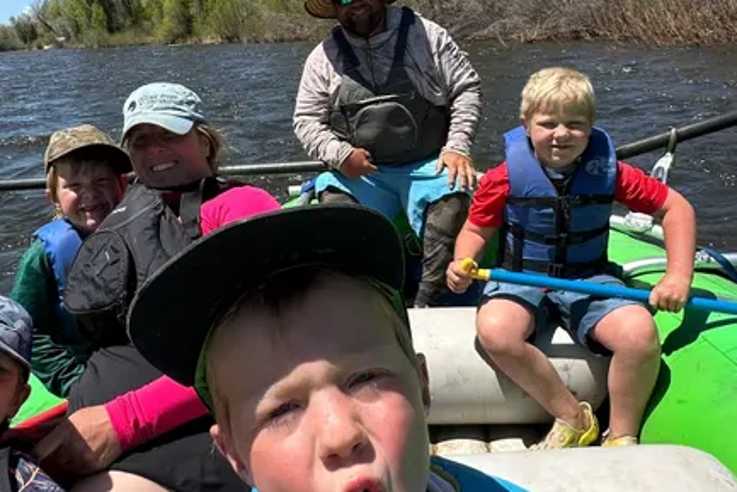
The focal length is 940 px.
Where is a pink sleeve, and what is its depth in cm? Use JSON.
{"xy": [154, 411], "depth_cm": 162.0}
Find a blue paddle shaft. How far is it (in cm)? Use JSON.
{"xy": [691, 302], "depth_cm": 237.4}
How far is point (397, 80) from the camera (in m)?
3.10
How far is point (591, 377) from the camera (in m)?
2.43
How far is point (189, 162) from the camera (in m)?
2.03
